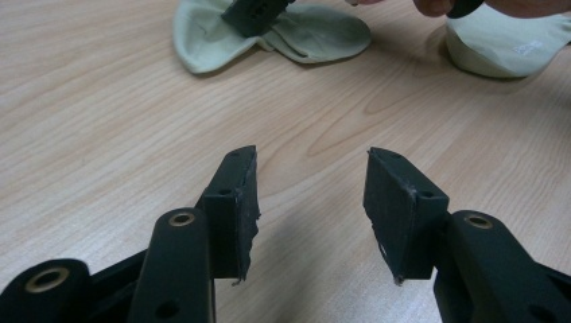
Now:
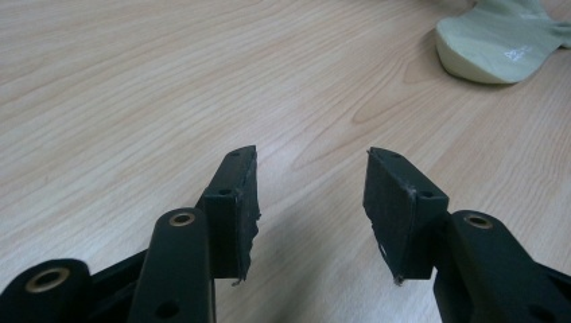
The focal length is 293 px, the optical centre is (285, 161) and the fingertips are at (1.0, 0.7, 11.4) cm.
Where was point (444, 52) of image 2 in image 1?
[454, 47]
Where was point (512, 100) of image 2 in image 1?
[520, 93]
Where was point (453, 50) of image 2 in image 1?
[462, 45]
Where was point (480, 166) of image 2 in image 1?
[487, 155]
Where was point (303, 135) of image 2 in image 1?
[318, 124]
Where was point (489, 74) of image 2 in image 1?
[498, 68]
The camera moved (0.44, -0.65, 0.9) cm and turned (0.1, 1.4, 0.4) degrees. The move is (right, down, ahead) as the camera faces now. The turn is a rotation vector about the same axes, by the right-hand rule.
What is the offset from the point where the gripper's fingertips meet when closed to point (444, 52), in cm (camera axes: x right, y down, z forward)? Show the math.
Match in image 1: (454, 47)
Lens distortion: small
With the camera's turn undone = (454, 47) rotated by (-0.1, -1.4, -0.4) degrees = (444, 48)
Parallax in y = 48 − 52 = -4 px, too small to triangulate
Depth ≈ 20.7 cm
Right of the camera ≈ 11.4 cm
Down from the camera ≈ -7.8 cm
Offset = (right, down, depth) − fingertips = (11.4, -7.8, 20.7) − (1.0, 0.7, 11.4) = (10.4, -8.5, 9.3) cm
Between the fingers? no
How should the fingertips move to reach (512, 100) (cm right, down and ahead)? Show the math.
Match in image 1: (520, 93)
Lens distortion: small
With the camera's turn undone = (520, 93) rotated by (-0.1, -1.4, -0.4) degrees = (508, 93)
Parallax in y = 93 − 100 = -7 px, too small to triangulate
Depth ≈ 20.1 cm
Right of the camera ≈ 15.7 cm
Down from the camera ≈ -4.3 cm
Offset = (right, down, depth) − fingertips = (15.7, -4.3, 20.1) − (1.0, 0.7, 11.4) = (14.7, -5.0, 8.7) cm
Between the fingers? no
